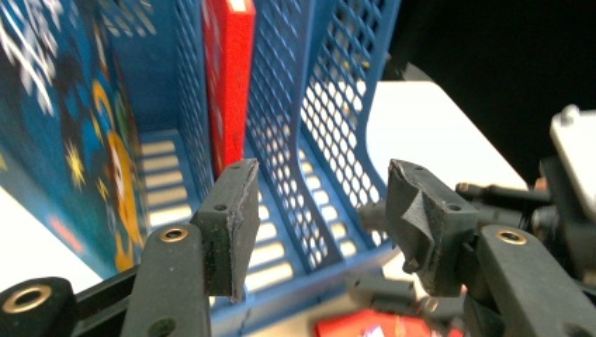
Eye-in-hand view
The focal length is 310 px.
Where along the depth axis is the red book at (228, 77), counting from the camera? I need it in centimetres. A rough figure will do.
15 cm
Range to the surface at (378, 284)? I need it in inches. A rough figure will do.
6 in
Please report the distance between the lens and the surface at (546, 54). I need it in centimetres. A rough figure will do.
105 cm
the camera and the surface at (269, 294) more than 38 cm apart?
no
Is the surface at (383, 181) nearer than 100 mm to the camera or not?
no
